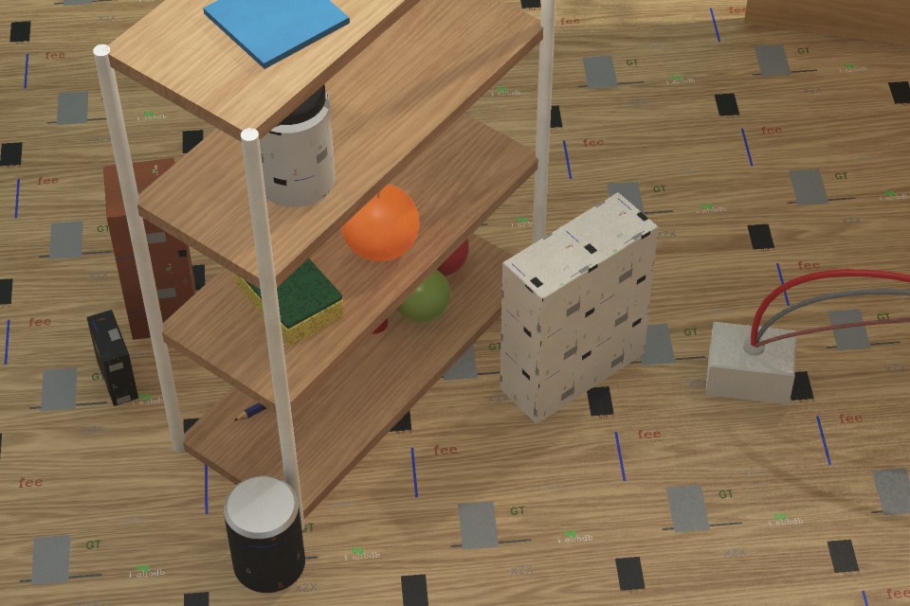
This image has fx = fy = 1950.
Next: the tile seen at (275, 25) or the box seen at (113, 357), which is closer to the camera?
The tile
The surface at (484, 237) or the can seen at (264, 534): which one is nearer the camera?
The can seen at (264, 534)
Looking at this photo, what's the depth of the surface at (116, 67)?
Approximately 1.65 metres
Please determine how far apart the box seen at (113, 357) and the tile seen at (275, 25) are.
Approximately 0.55 metres
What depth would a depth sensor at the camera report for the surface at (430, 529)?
Approximately 2.03 metres
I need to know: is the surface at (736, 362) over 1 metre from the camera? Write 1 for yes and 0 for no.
1
